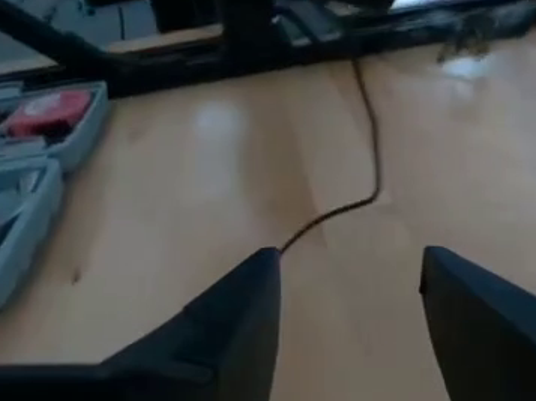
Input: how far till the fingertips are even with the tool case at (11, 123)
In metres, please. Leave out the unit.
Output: 0.267
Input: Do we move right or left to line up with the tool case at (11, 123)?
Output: left
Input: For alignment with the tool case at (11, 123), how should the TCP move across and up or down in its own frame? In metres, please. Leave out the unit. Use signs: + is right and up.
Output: -0.235, -0.032
